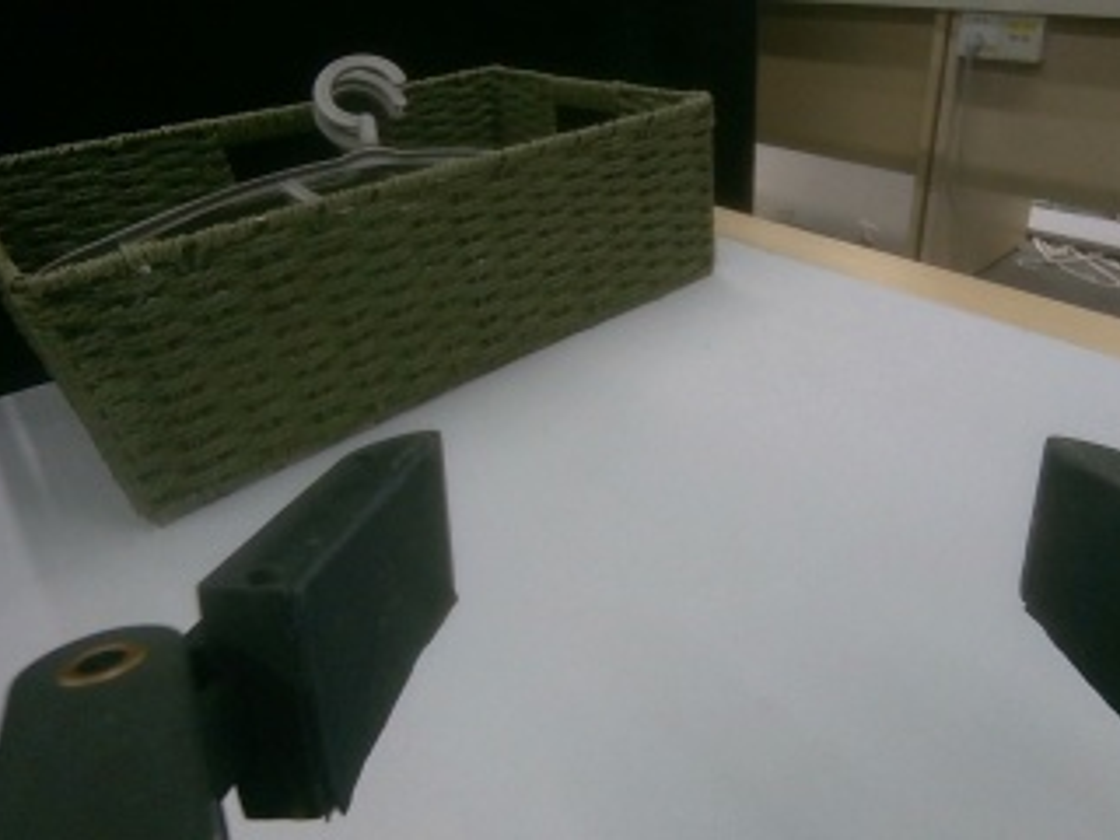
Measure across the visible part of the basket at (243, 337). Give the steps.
True span ≈ 37.4 cm
Edge pixels: (37, 347), (712, 222)
Span in the image = √((712 − 37)² + (347 − 222)²) = 686 px
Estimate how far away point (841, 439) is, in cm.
37.2
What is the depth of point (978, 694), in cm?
25.1
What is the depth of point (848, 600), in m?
0.29
